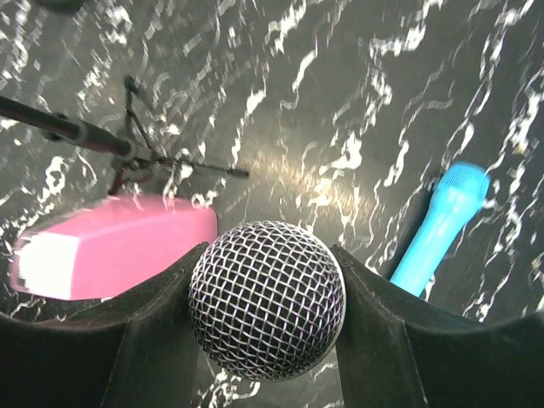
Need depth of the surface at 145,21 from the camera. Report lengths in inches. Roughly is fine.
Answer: approximately 16 in
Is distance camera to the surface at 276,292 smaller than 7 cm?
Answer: no
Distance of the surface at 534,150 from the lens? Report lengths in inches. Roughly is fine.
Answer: approximately 15 in
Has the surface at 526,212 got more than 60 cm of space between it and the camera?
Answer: no
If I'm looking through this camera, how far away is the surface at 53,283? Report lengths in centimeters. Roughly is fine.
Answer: approximately 20 cm
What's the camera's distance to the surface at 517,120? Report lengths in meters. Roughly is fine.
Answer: approximately 0.38 m
